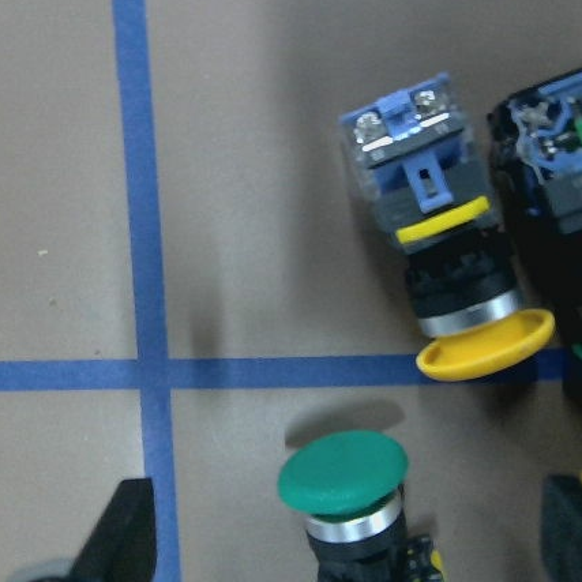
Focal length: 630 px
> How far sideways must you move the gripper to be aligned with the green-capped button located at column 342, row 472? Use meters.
0.001 m to the left.
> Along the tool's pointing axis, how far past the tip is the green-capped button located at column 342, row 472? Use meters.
0.016 m.
